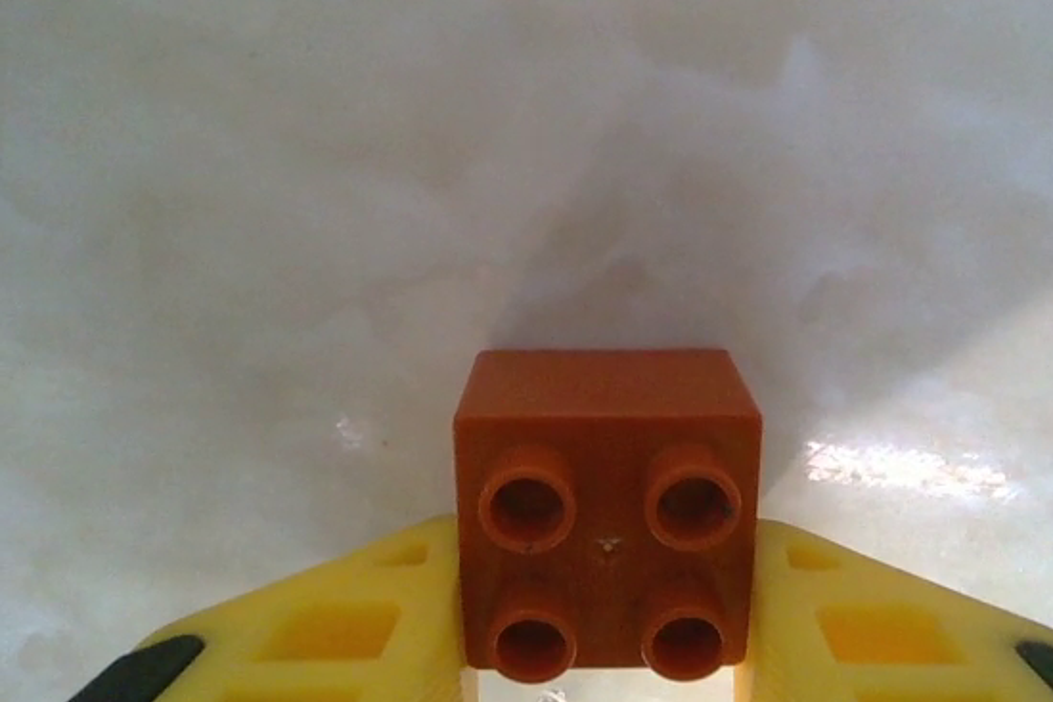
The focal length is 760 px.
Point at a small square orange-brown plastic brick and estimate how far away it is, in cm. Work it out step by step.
Position in the image: (605, 463)
Opposite edges: (607, 351), (607, 666)
Size in the image = 666 - 351 = 315 px
True size ≈ 3.5 cm
Depth = focal length · true size / size in the image = 760 · 3.5 / 315 = 8.4 cm
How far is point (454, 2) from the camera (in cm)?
8.4
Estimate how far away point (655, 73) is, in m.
0.086
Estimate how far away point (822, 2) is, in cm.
8.5
